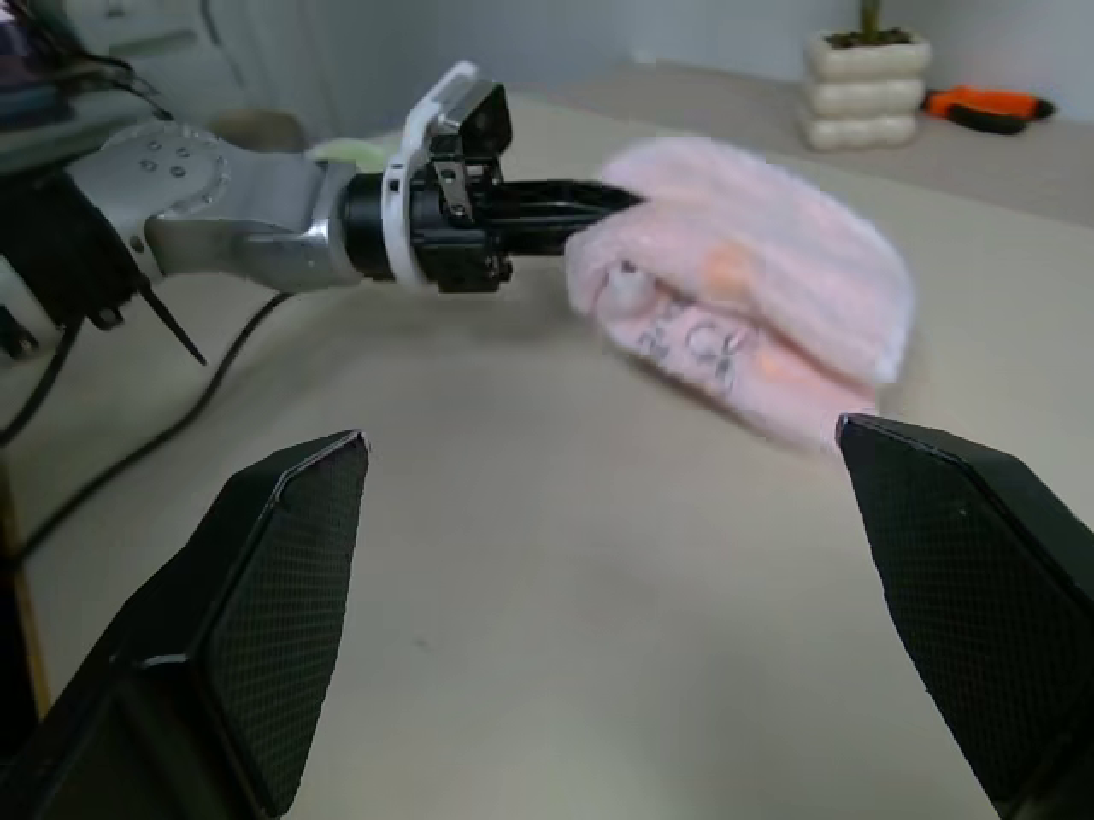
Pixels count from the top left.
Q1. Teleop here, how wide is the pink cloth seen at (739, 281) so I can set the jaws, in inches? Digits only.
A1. 5.4

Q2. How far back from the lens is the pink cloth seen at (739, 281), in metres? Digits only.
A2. 0.291

